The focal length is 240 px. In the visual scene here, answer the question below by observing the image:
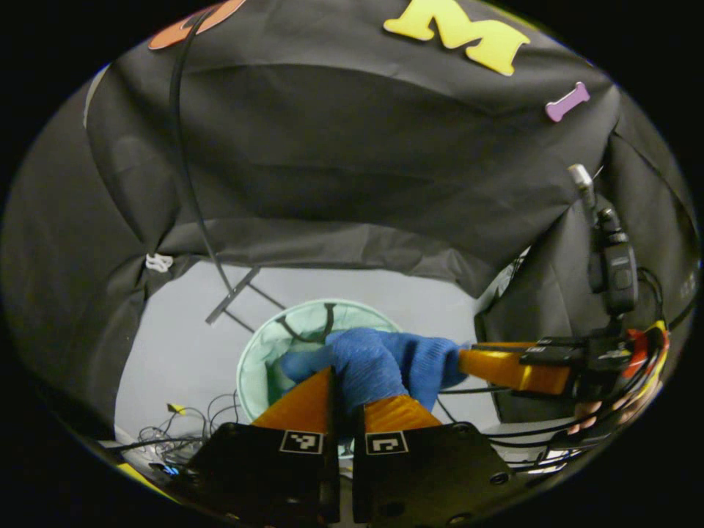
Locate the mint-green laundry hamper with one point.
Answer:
(264, 345)

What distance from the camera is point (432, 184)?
0.588 m

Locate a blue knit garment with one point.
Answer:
(388, 359)

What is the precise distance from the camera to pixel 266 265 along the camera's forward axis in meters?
0.885

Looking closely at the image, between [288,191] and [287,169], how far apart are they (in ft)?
0.255

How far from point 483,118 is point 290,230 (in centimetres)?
66.7

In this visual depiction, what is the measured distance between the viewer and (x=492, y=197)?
24.53 inches

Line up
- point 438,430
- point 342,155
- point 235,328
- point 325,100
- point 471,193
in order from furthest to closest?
point 235,328, point 471,193, point 342,155, point 325,100, point 438,430

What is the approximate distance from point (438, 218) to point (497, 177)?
248 millimetres

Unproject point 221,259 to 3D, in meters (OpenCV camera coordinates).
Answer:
(-0.503, -0.023, 0.805)

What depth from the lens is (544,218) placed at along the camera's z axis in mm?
654

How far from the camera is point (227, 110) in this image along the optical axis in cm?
35.3

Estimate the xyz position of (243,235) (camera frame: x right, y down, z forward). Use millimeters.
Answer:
(-359, -110, 713)

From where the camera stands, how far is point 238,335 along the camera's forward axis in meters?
0.718

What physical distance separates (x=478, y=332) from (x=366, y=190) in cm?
82.5

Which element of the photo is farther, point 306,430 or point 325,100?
point 325,100

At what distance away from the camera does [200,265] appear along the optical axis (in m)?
0.841

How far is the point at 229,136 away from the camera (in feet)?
1.373

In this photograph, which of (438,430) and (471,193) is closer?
(438,430)
